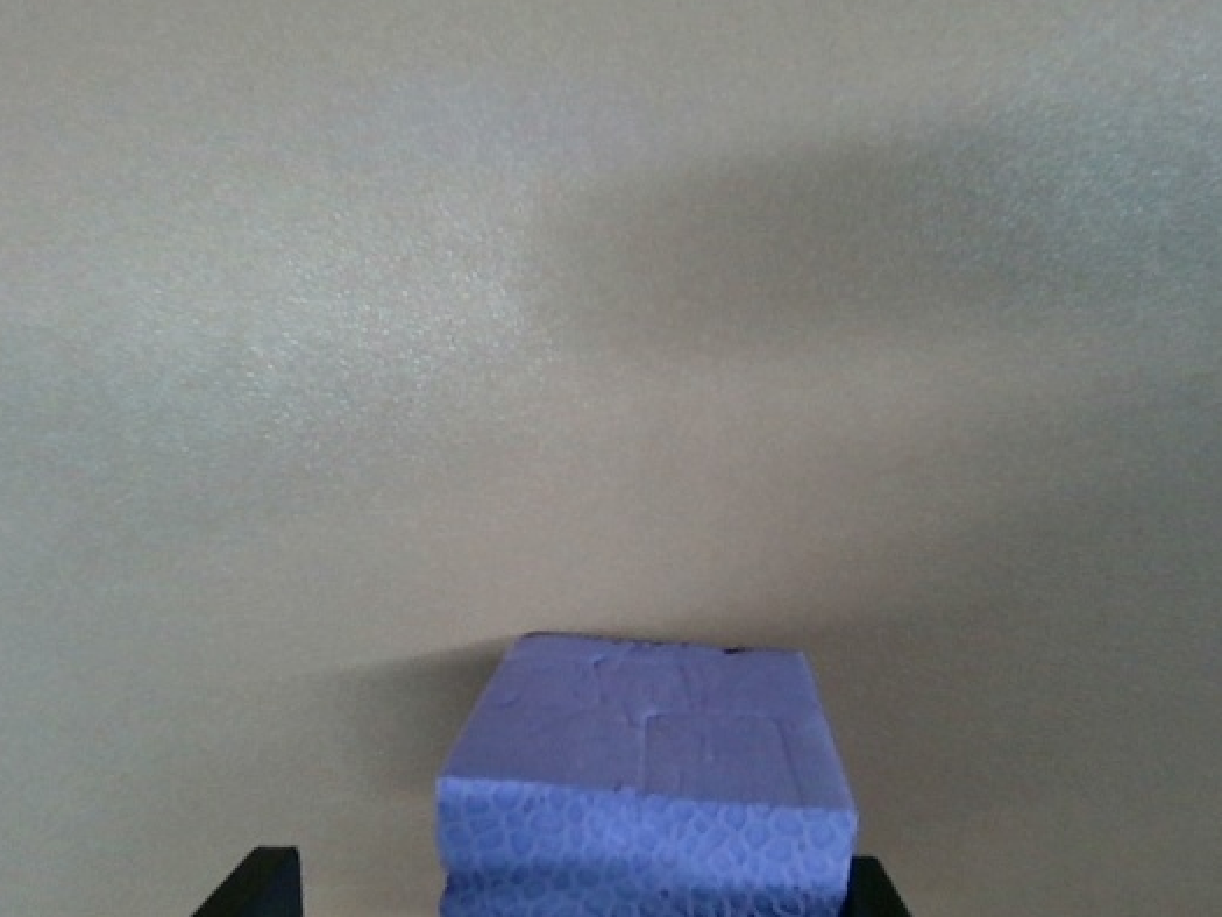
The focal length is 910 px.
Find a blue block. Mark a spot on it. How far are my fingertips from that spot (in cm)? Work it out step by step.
Where the fingertips would meet: pixel (567, 902), depth ≈ 16.4 cm
Blue block: pixel (645, 808), depth ≈ 12.8 cm
Forward = object depth - fingertip depth = 12.8 - 16.4 = -3.6 cm
Right of the fingertips ≈ 1.3 cm
Down from the fingertips ≈ -2.7 cm
Total distance = sqrt(forward^2 + right^2 + down^2) = sqrt((-3.6)^2 + 1.3^2 + (-2.7)^2) = 4.7 cm
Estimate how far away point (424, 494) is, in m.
0.178
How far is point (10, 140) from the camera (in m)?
0.163
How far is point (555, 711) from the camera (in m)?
0.151
